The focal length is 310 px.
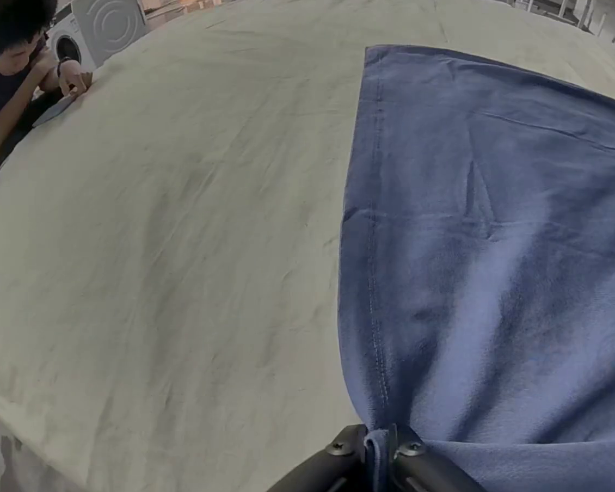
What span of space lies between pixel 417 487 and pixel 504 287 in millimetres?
116

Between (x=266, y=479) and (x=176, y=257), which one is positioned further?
(x=176, y=257)

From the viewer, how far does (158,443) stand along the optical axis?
12.7cm

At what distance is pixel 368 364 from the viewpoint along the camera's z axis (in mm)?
130

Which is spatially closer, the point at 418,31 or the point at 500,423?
the point at 500,423

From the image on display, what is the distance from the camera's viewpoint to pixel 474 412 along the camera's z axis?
10.8cm

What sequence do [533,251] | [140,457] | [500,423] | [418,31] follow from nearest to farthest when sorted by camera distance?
[500,423] < [140,457] < [533,251] < [418,31]

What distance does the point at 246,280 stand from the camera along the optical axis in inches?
6.82

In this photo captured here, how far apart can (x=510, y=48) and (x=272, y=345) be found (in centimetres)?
53.7

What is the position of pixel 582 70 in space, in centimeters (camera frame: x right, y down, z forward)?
(42.8, -32.8, 32.7)

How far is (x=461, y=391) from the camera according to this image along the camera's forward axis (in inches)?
4.49

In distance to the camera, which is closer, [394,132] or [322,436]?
[322,436]

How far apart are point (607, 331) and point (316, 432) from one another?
16.7 centimetres

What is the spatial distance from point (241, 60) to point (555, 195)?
411 millimetres

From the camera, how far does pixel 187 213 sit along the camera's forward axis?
0.706 feet

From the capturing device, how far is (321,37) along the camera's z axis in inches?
15.79

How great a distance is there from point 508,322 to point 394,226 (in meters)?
0.08

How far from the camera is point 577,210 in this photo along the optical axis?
0.16 metres

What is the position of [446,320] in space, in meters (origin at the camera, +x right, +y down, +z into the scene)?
(0.067, 0.035, 0.136)

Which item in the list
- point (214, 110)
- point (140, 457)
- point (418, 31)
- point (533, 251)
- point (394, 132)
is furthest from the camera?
point (418, 31)

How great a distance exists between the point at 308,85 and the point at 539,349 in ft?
1.01

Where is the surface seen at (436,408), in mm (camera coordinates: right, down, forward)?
(54, 71, 114)

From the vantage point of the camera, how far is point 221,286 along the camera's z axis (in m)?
0.17
